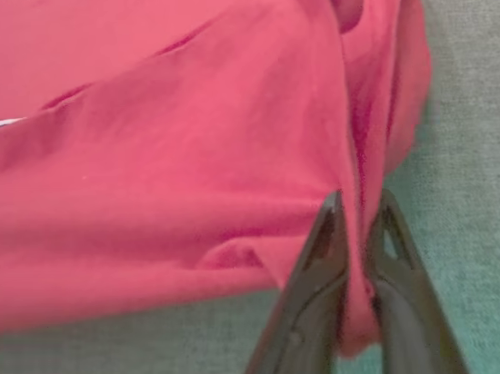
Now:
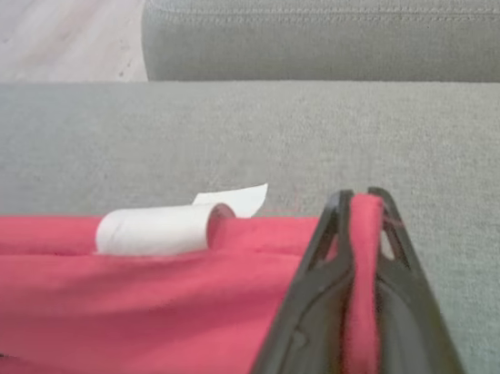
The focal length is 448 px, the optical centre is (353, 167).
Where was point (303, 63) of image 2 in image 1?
out of view
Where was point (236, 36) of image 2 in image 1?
out of view
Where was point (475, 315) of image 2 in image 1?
out of view
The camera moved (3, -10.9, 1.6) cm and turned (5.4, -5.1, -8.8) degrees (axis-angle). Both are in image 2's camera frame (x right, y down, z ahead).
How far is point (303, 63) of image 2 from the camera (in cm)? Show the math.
Same point in image 1: out of view, so can't triangulate
Estimated depth: about 43.3 cm
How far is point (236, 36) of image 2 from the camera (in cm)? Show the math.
Same point in image 1: out of view, so can't triangulate
Estimated depth: about 43.5 cm
